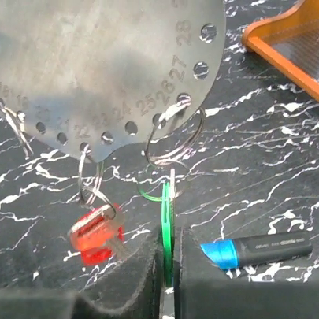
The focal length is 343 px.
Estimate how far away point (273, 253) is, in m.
0.305
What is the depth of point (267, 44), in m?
0.521
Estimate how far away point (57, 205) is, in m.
0.350
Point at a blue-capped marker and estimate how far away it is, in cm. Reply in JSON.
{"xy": [256, 251], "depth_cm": 30.4}
